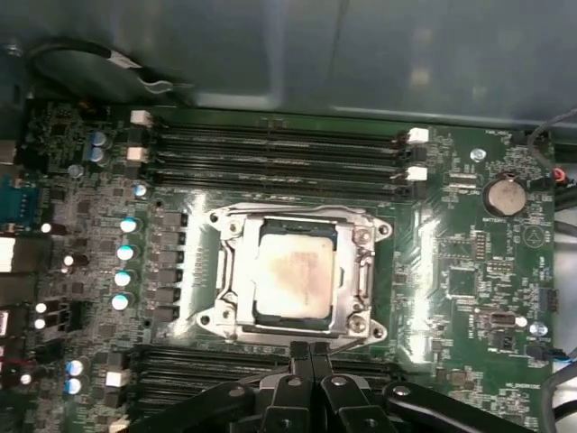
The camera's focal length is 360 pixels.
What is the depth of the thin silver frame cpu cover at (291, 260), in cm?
19.4
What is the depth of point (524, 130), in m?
0.20
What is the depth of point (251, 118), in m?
0.20
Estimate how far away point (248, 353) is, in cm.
19.2
